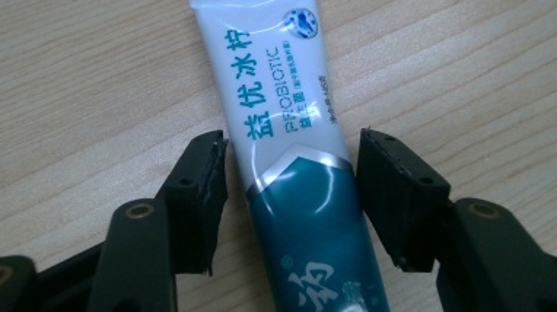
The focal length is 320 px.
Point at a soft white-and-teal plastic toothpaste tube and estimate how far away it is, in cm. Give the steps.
Pixel: (258, 16)
Edges: (237, 160), (343, 137)
Size in pixels = √((343 − 237)² + (160 − 137)²) = 108 px
Physical size ≈ 3.4 cm
Distance from the camera = focal length × physical size / size in pixels = 320 × 3.4 / 108 = 10.1 cm
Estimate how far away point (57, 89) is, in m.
0.121
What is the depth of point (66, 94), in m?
0.121
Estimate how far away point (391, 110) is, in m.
0.114
